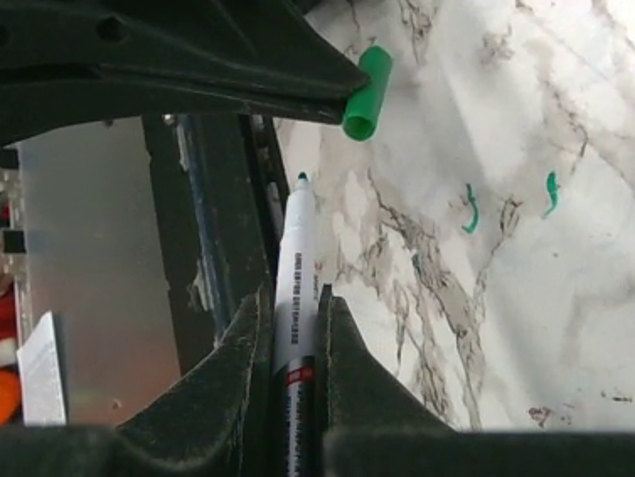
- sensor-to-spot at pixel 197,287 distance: 42.0 cm
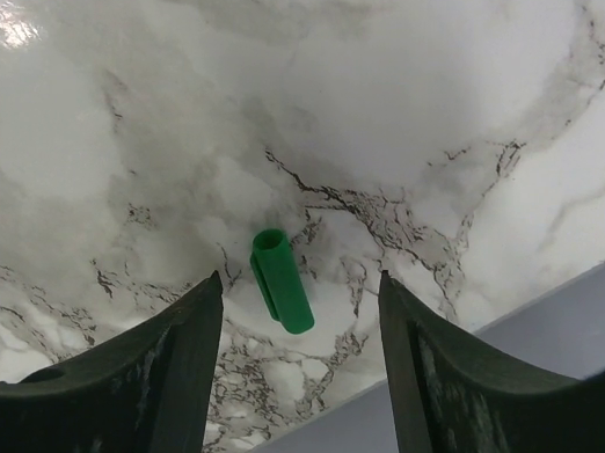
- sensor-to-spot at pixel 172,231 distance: 14.0 cm
